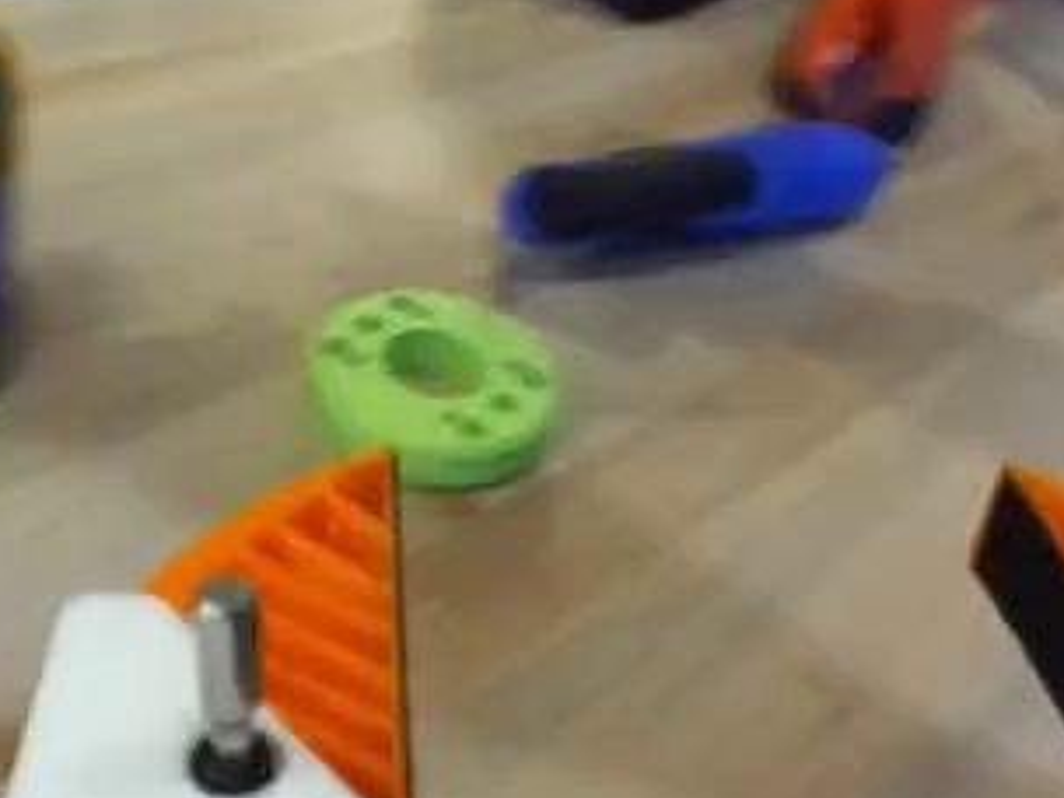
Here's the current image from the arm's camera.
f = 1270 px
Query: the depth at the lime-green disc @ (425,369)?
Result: Around 46.0 cm.
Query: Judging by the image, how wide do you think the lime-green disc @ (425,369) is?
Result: Around 8.4 cm, I'd say.
